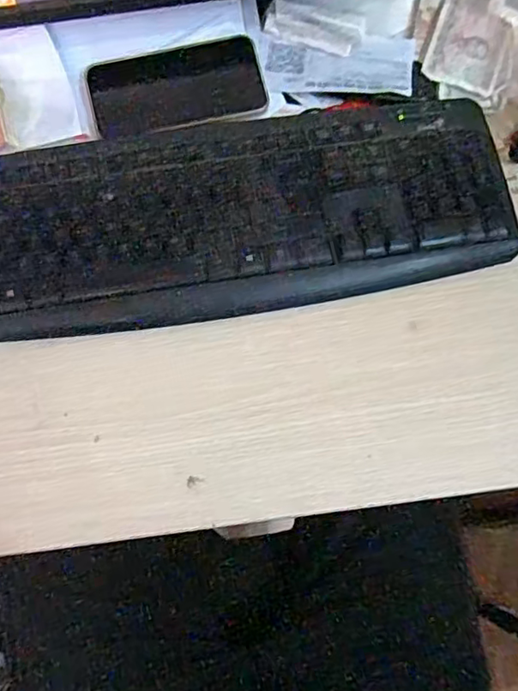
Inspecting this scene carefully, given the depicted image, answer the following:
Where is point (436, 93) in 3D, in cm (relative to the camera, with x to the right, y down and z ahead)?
(15.3, -21.8, 51.7)

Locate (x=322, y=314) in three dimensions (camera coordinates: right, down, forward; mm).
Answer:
(49, -26, 478)

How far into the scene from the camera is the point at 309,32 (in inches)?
20.19

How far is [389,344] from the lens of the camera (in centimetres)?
48.1

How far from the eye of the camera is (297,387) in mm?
458

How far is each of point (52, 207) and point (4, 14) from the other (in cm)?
15.2

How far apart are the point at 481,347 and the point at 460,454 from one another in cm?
8.6

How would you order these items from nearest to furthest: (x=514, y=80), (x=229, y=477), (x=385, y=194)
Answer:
(x=229, y=477), (x=385, y=194), (x=514, y=80)

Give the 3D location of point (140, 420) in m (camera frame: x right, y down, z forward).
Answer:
(-0.089, 0.056, 0.435)

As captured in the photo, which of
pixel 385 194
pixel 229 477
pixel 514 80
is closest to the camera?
pixel 229 477

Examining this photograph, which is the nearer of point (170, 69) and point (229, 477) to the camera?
point (229, 477)

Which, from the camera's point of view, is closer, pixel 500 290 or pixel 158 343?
pixel 158 343

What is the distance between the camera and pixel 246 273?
0.460m

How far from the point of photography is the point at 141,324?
451mm

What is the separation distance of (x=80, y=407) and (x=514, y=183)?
0.410 metres

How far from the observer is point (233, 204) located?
0.464m

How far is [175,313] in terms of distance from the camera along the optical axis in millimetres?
456

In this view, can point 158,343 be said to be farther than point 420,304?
No

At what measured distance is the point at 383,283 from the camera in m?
0.473

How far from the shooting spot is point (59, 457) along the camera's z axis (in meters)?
0.426

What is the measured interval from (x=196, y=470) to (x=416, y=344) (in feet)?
0.656

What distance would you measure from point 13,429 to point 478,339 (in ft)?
1.195

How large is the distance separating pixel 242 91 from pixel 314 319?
20.5 cm
